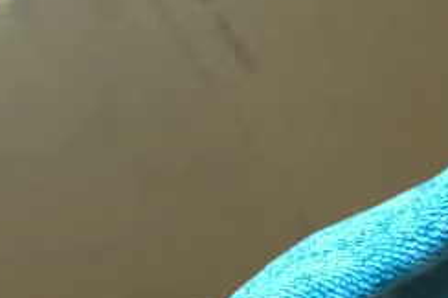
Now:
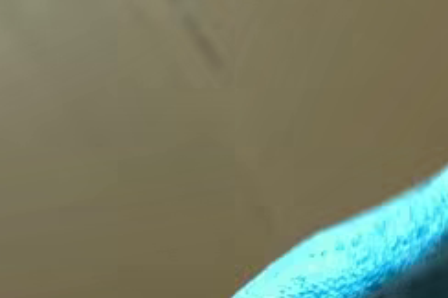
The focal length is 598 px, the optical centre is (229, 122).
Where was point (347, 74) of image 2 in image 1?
[394, 72]
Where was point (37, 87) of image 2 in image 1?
[64, 96]
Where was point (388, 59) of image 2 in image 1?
[439, 54]
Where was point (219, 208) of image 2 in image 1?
[258, 216]
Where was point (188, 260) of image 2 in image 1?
[227, 268]
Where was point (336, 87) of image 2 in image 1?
[382, 86]
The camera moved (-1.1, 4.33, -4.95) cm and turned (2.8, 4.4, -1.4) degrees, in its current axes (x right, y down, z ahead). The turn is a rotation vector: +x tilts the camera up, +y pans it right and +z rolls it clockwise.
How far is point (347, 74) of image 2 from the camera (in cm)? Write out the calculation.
Same point in image 1: (394, 72)
Lens distortion: small
Without the rotation = (394, 72) rotated by (-2.8, -4.4, 1.4) degrees = (346, 105)
Parallax in y = 105 - 74 = 31 px
Pixels from centre = 105 - 122 = -17 px
Depth = (focal length * move down - pixels from centre * move ahead) / parallax = (598 * 4.33 - (-17) * (-4.95)) / 31 = (2589.34 - 84.15) / 31 = 2505.19 / 31 = 80.8 cm
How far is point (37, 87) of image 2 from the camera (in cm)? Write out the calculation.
Same point in image 1: (64, 96)
Lens distortion: small
Without the rotation = (64, 96) rotated by (-2.8, -4.4, 1.4) degrees = (14, 120)
Parallax in y = 120 - 87 = 33 px
Pixels from centre = 120 - 122 = -2 px
Depth = (focal length * move down - pixels from centre * move ahead) / parallax = (598 * 4.33 - (-2) * (-4.95)) / 33 = (2589.34 - 9.9) / 33 = 2579.44 / 33 = 78.2 cm
